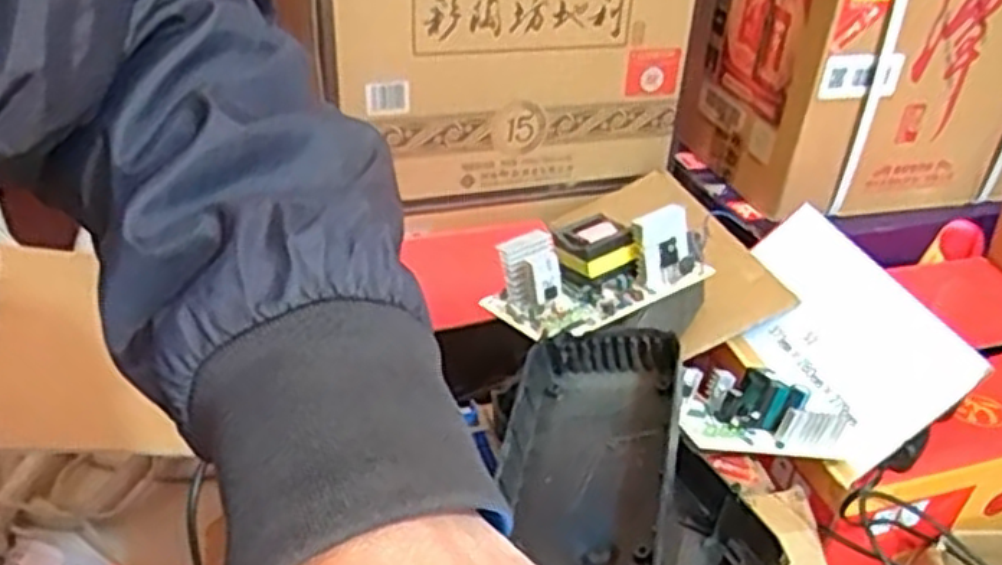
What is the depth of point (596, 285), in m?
0.683
